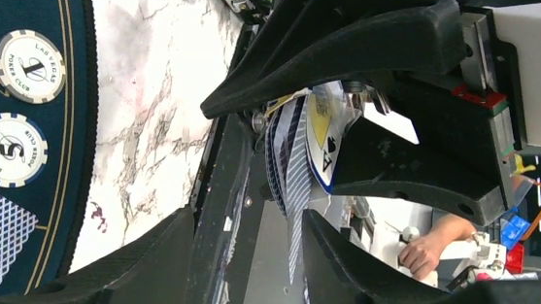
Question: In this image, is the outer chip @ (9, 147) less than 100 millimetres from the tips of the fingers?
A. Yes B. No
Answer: B

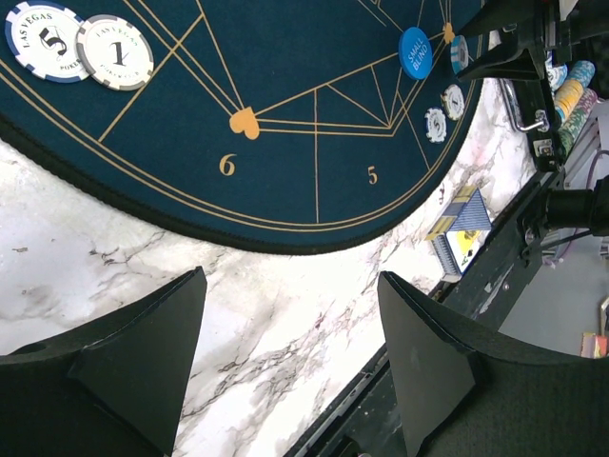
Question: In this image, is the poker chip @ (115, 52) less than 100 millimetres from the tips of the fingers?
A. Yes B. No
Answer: B

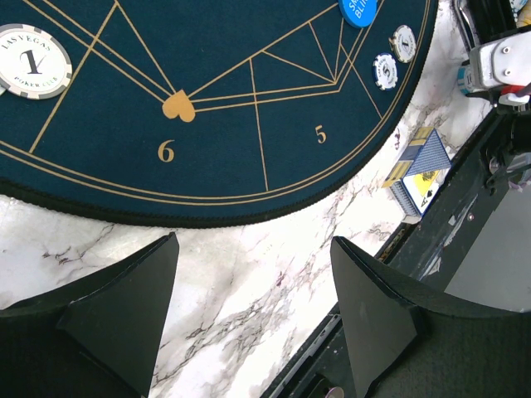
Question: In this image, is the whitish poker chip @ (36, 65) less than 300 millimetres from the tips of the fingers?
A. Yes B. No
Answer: A

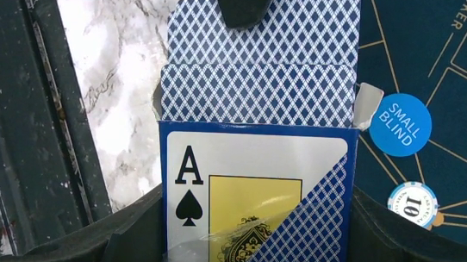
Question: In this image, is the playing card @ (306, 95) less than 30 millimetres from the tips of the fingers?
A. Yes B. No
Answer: B

